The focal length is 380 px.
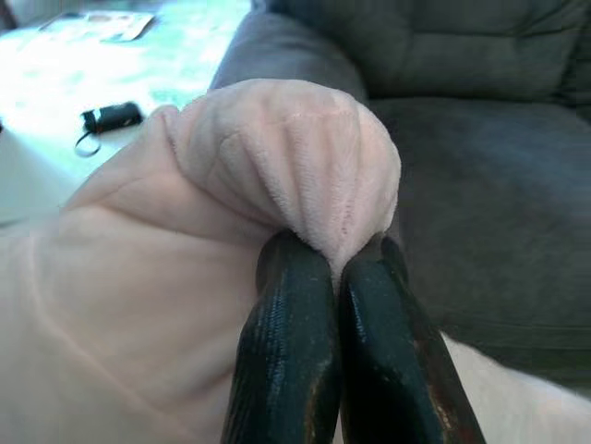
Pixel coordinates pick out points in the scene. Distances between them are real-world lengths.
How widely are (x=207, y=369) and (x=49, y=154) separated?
2.748ft

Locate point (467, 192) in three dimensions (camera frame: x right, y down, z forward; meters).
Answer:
(0.251, -0.040, 0.557)

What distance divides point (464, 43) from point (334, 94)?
33.72 inches

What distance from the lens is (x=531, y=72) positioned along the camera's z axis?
2.712ft

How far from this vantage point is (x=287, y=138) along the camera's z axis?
82 millimetres

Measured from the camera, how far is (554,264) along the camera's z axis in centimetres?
49.6

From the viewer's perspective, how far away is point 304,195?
0.258 ft

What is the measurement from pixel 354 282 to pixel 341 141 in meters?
0.032

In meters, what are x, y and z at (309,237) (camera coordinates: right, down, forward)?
(0.002, 0.004, 0.078)

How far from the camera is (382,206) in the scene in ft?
0.284

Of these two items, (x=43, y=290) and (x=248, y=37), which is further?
(x=248, y=37)

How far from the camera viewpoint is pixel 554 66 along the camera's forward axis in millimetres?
831

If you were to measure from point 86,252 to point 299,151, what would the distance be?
0.077 m

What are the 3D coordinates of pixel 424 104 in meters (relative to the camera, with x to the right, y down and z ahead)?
(0.271, -0.251, 0.811)

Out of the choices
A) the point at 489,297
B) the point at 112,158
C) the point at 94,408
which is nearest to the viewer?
the point at 94,408

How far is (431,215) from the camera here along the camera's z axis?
1.745 ft

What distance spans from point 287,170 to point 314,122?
1.2cm

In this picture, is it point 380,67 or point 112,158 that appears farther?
point 380,67

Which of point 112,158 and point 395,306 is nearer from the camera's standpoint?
point 395,306

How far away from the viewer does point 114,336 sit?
0.104m

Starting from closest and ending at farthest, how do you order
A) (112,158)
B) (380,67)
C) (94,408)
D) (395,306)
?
(395,306)
(94,408)
(112,158)
(380,67)

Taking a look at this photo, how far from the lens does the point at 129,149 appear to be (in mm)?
123

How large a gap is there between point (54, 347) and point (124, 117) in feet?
2.735
